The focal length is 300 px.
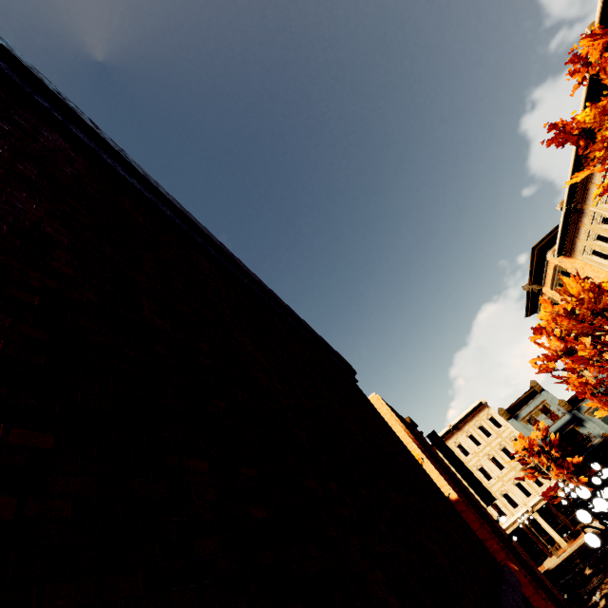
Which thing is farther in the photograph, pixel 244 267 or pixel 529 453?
pixel 529 453

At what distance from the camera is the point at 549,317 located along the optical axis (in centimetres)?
1681

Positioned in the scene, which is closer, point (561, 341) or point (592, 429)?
point (561, 341)

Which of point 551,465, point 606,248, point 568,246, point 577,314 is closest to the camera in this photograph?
point 577,314

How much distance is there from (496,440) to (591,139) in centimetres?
3499

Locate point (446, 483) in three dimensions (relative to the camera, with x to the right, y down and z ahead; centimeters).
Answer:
(665, 838, 1423)

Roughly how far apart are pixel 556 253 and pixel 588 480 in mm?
23786

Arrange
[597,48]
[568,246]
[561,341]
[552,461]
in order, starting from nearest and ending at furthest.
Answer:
[597,48]
[568,246]
[561,341]
[552,461]

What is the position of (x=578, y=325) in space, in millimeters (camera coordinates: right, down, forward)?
(14340, 1118, 15906)

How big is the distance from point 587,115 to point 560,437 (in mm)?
35789

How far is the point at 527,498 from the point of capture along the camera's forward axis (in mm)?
31438

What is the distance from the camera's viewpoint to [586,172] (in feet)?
34.8

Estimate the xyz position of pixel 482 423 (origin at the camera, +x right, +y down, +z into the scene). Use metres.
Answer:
(21.46, 14.36, 36.62)

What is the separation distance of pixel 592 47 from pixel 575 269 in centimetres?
1958

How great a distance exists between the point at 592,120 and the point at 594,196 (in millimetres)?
4004

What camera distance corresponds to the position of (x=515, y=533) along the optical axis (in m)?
31.6

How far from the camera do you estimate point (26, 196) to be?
6.63 ft

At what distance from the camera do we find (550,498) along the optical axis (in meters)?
29.1

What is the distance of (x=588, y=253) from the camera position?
21562 millimetres

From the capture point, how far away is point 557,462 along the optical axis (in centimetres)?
3120

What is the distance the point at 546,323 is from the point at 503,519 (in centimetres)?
1192

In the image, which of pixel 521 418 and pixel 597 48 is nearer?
pixel 597 48

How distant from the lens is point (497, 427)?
35719mm
